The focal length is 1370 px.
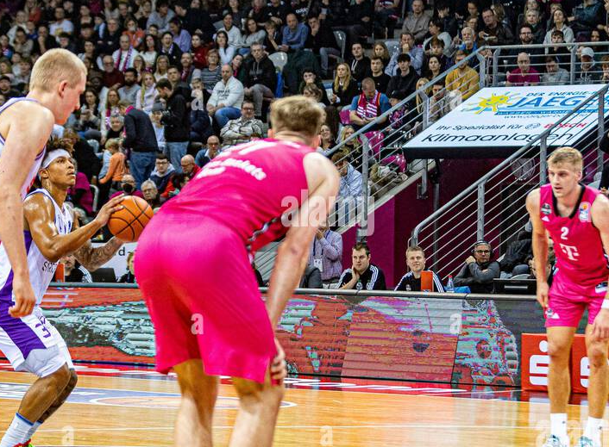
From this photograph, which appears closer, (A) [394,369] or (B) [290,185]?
(B) [290,185]

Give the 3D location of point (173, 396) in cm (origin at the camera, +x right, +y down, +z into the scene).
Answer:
(-126, 168, 1329)

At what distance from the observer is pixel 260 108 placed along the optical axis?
68.5 ft

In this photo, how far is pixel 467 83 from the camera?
20418mm

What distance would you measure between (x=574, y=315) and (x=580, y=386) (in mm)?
5442

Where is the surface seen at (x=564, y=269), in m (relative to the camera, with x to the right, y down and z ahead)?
(1.73, 0.30, 9.12)

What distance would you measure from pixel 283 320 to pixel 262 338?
36.7 feet

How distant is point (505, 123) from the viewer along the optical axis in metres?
19.2

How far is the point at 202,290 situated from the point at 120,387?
31.5ft

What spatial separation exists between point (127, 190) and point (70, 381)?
1056cm

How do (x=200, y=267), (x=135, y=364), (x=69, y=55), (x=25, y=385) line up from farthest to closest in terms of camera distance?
(x=135, y=364) → (x=25, y=385) → (x=69, y=55) → (x=200, y=267)

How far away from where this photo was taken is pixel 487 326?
15.1 metres

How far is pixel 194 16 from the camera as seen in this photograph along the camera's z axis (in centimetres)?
2431

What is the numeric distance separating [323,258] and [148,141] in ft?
13.8

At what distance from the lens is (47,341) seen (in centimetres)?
797

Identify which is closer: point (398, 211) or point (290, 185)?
point (290, 185)

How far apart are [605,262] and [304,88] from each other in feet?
37.8

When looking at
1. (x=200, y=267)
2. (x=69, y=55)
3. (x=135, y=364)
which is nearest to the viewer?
(x=200, y=267)

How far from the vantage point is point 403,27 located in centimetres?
2219

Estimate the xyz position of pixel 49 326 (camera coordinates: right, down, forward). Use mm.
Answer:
(-1518, 617, 8203)

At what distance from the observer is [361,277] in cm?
1676

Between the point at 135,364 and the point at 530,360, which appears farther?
the point at 135,364

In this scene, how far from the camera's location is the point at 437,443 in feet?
31.7
